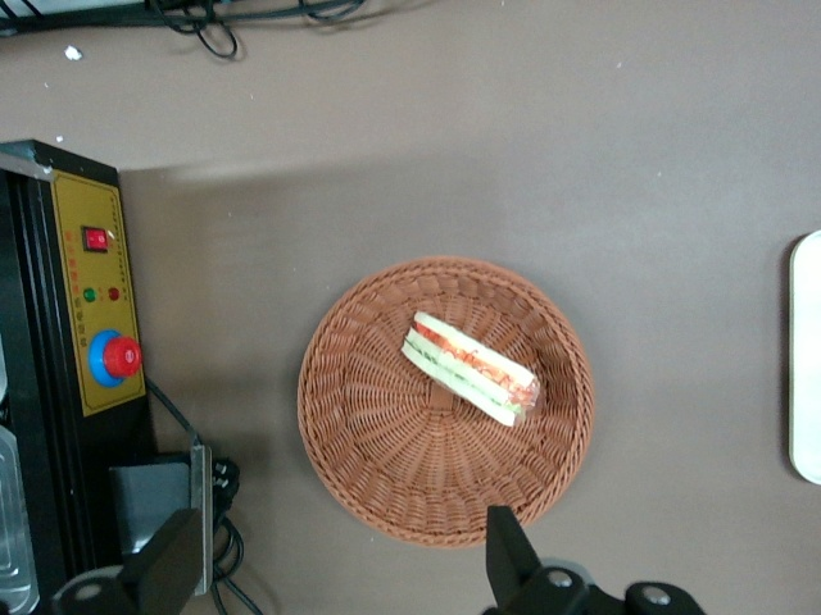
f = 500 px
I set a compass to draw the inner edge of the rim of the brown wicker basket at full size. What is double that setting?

~271 mm

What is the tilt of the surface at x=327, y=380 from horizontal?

~60 deg

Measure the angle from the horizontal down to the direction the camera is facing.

~85 deg

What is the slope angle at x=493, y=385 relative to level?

~41 deg

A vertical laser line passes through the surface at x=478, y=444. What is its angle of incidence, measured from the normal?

~3 deg

